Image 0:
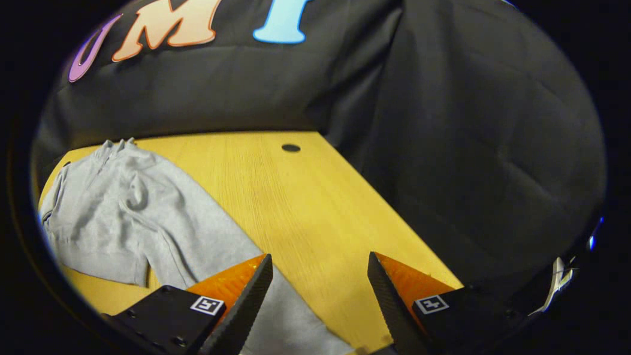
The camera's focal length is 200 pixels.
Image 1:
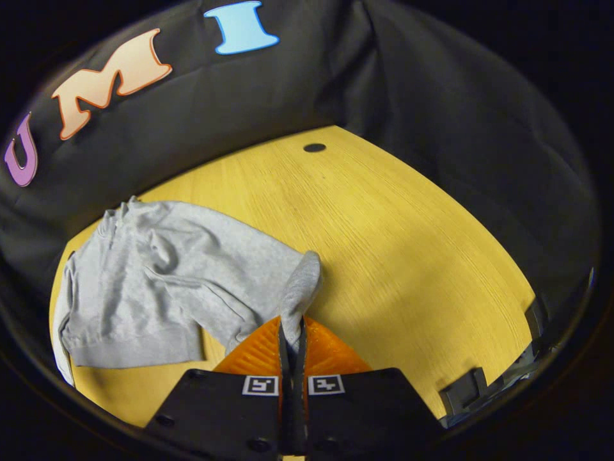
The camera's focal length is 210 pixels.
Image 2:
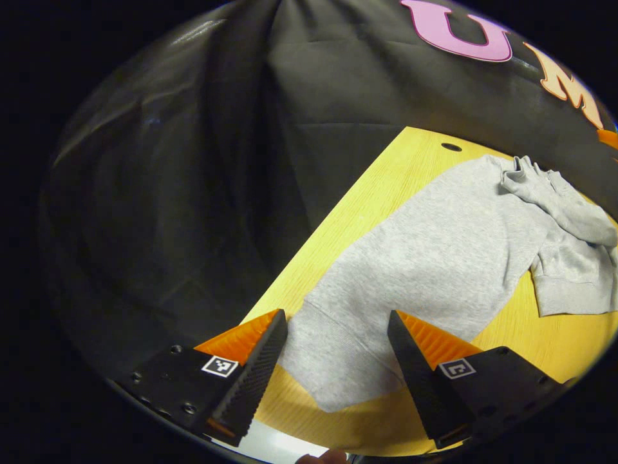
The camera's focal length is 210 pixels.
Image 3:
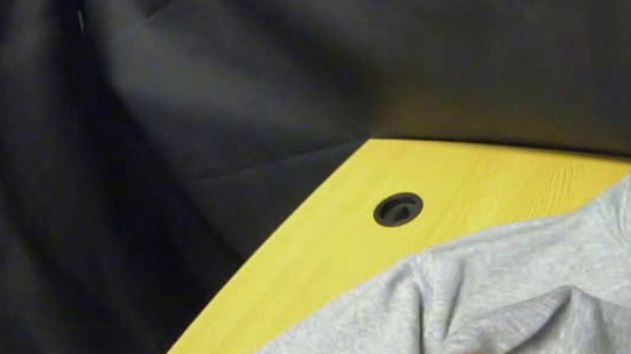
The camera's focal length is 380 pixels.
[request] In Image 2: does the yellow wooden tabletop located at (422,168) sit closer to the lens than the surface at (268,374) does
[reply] no
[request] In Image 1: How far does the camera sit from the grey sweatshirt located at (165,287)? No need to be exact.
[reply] approx. 0.24 m
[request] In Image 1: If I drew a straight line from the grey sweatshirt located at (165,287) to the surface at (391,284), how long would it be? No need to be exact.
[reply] approx. 0.31 m
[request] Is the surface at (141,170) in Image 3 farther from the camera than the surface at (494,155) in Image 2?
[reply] yes
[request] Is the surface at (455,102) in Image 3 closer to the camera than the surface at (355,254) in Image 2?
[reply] no
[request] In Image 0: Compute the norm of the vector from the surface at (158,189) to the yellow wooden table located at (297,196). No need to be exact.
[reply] approx. 0.27 m
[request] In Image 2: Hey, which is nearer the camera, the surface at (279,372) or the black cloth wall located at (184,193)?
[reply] the surface at (279,372)
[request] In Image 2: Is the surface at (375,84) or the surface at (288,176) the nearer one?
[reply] the surface at (375,84)
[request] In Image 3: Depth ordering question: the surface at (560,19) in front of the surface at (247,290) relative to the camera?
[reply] yes
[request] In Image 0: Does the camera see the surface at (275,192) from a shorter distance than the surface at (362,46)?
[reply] yes
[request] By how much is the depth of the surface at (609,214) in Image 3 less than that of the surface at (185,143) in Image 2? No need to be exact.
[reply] 0.05 m
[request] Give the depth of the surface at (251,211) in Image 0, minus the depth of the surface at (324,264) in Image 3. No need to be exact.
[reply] -0.06 m
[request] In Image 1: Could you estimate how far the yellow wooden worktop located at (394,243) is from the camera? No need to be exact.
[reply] approx. 0.26 m
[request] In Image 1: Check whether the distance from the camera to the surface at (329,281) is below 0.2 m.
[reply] no
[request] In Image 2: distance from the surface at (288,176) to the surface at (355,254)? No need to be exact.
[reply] approx. 0.54 m
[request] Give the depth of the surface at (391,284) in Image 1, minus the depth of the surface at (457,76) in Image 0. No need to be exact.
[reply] -0.20 m
